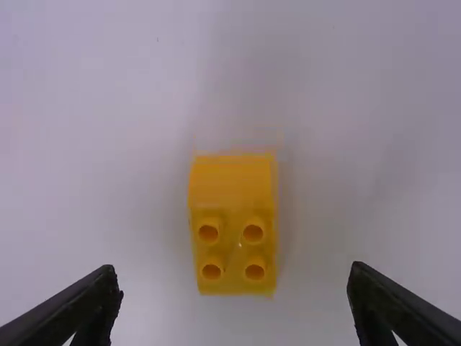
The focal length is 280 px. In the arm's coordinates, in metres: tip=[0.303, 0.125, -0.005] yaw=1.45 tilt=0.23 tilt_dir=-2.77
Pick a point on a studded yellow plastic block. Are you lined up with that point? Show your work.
Studded yellow plastic block: at (234, 194)
Going straight down, the gripper lands at: (236, 266)
Error right in the picture ≈ 0.000 m
Error up in the picture ≈ 0.027 m
Picture right, in the arm's axes = (cos(yaw), sin(yaw)) = (cos(1.45), sin(1.45)) = (0.121, 0.993)
Picture up, in the arm's axes = (-sin(yaw), cos(yaw)) = (-0.993, 0.121)
Move = error right × picture right + error up × picture up = 0.000 × (0.121, 0.993) + 0.027 × (-0.993, 0.121) = (-0.027, 0.003) m
New position = tip + move = (0.303, 0.125) + (-0.027, 0.003) = (0.276, 0.128) m
Length of the move = √((-0.027)² + 0.003²) = 0.027 m
Lined up (within 0.02 m)? 0.027 ≥ 0.02, so no
